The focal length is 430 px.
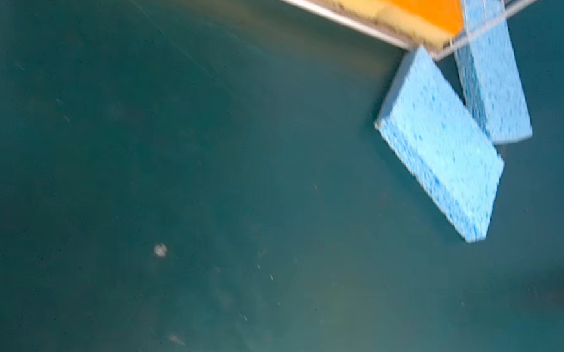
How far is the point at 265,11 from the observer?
269 mm

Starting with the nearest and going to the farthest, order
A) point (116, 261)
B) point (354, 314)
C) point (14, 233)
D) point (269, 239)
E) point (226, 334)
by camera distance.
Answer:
1. point (14, 233)
2. point (116, 261)
3. point (226, 334)
4. point (269, 239)
5. point (354, 314)

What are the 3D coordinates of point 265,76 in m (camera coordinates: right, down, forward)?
(-0.012, -0.049, 0.256)

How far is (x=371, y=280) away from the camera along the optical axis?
10.57 inches

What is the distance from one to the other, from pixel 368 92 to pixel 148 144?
166mm

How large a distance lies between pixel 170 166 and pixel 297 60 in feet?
0.365

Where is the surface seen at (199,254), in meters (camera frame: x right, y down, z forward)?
(-0.040, 0.036, 0.200)

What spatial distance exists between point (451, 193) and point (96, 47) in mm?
244

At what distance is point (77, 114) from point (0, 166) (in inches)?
1.48

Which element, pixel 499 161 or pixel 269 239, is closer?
pixel 269 239

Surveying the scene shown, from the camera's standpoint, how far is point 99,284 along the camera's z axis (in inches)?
6.60

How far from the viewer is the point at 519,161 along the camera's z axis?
0.425 metres

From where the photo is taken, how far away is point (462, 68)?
387mm

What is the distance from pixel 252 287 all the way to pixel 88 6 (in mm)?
143

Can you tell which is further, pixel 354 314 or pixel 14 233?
pixel 354 314

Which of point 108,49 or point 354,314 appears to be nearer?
point 108,49

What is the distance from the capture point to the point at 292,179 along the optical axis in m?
0.249

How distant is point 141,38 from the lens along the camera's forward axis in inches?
8.36

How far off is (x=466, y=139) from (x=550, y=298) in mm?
173

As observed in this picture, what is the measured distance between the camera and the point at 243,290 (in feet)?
0.689

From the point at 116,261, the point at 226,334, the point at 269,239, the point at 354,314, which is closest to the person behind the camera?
the point at 116,261

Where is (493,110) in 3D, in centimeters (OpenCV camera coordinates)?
(16.5, -4.4, 38.3)

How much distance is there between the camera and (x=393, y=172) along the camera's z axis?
1.012 feet
